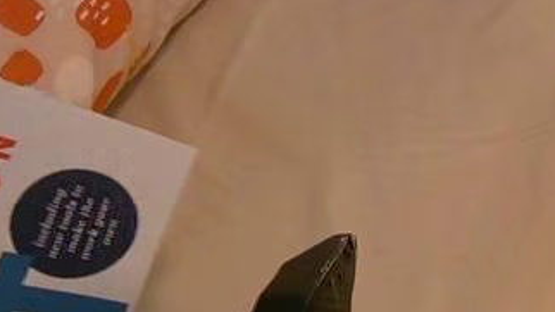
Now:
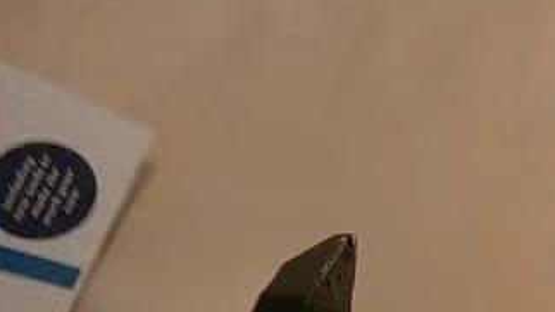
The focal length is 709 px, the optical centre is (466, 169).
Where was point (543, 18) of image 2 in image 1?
[540, 294]
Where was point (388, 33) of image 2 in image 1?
[419, 303]
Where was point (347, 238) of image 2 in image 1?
on the gripper
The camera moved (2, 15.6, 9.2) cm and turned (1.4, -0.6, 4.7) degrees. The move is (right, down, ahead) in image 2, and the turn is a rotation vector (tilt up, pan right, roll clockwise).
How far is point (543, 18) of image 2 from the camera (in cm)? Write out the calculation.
Match in image 1: (540, 294)
Lens distortion: small
Corrected for the turn = (540, 294) rotated by (-1.4, 0.6, -4.7) degrees = (559, 305)
Disparity in y = 305 - 18 = 287 px
Pixels from centre = 305 - 169 = 136 px
Depth = (focal length * move down - pixels from centre * move ahead) / disparity = (709 * 15.6 - 136 * 9.2) / 287 = (11060.4 - 1251.2) / 287 = 9809.2 / 287 = 34.2 cm
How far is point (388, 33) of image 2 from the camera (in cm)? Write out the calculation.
Match in image 1: (419, 303)
Lens distortion: small
Corrected for the turn = (419, 303) rotated by (-1.4, 0.6, -4.7) degrees = (438, 324)
Disparity in y = 324 - 33 = 291 px
Pixels from centre = 324 - 169 = 155 px
Depth = (focal length * move down - pixels from centre * move ahead) / disparity = (709 * 15.6 - 155 * 9.2) / 291 = (11060.4 - 1426) / 291 = 9634.4 / 291 = 33.1 cm
